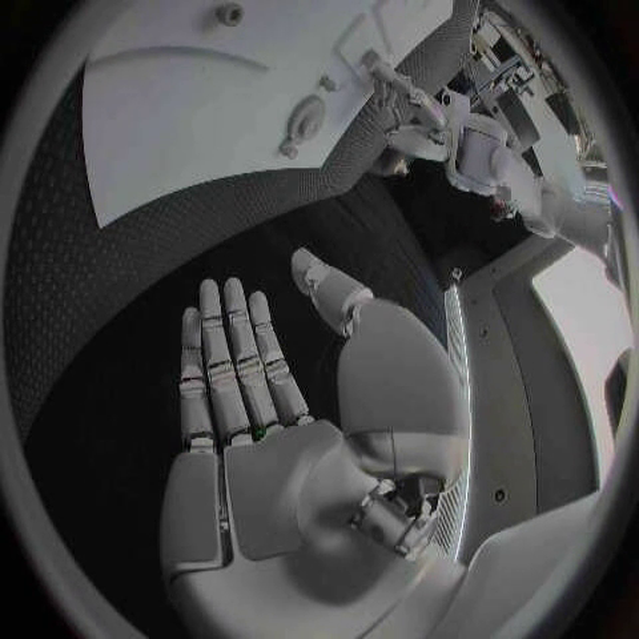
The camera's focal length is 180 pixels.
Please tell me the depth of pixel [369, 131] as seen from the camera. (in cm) 36.4 cm
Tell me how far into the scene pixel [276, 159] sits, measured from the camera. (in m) 0.225 m
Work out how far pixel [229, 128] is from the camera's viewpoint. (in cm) 12.7 cm
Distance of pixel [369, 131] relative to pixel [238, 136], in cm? 39.8 cm
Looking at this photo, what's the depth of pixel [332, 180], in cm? 50.0 cm
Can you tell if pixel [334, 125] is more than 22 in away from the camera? no
